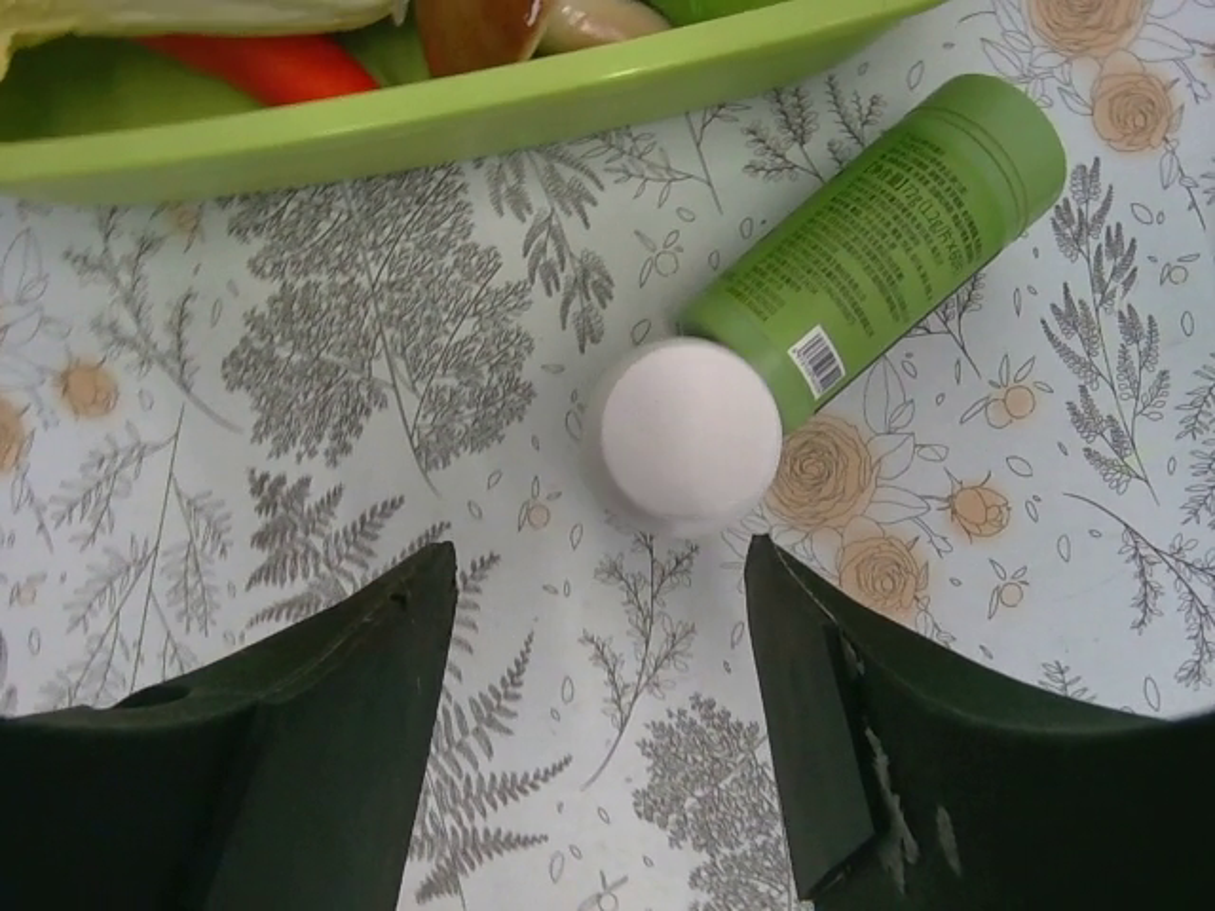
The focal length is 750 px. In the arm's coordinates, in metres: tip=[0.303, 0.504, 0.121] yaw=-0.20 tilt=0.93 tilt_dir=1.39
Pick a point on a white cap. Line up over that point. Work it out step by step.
White cap: pixel (680, 426)
Going straight down, the gripper lands at: (610, 537)
Offset right in the image ≈ 0.017 m
Offset up in the image ≈ 0.028 m
Image right, in the arm's axes = (cos(yaw), sin(yaw)) = (cos(-0.20), sin(-0.20)) = (0.980, -0.199)
Image up, in the arm's axes = (-sin(yaw), cos(yaw)) = (0.199, 0.980)
Move = offset right × image right + offset up × image up = 0.017 × (0.980, -0.199) + 0.028 × (0.199, 0.980) = (0.022, 0.024) m
New position = tip + move = (0.303, 0.504) + (0.022, 0.024) = (0.325, 0.528) m
Length of the move = √(0.022² + 0.024²) = 0.033 m
Lined up before moving (within 0.02 m)? 0.033 ≥ 0.02, so no
